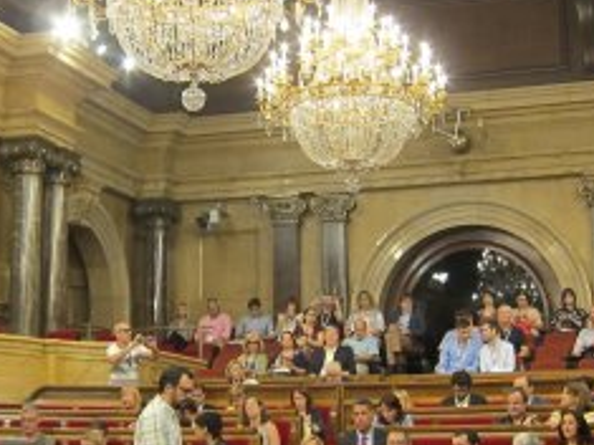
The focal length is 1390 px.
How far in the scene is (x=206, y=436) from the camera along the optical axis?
8254 mm

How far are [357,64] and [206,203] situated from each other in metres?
8.96

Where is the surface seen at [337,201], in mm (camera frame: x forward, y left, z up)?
(18994, -546, 293)

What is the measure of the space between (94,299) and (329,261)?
3310 millimetres

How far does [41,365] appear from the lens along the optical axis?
14.5 meters

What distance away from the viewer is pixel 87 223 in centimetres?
1832

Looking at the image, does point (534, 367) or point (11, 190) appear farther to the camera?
point (11, 190)

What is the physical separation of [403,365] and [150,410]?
8632 mm

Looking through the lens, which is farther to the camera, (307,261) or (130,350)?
(307,261)

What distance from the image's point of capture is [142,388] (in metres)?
13.0

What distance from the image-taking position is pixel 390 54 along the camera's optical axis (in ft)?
37.1

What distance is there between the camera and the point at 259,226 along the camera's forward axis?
765 inches

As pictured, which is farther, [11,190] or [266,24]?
[11,190]

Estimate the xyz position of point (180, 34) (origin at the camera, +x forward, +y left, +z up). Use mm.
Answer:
(8871, 748, 1209)

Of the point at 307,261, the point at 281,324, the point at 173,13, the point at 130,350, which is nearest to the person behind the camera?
the point at 173,13

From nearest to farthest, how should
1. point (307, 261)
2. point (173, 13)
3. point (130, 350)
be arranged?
point (173, 13) → point (130, 350) → point (307, 261)

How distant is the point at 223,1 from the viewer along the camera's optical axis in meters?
8.81

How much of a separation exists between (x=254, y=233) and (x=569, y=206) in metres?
4.34

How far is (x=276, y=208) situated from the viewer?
19.2 m

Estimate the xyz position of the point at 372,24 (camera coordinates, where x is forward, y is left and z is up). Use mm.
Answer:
(11486, -620, 1635)

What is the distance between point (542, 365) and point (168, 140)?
25.5 feet

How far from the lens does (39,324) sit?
16.1 metres

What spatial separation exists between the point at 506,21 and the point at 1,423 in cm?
958
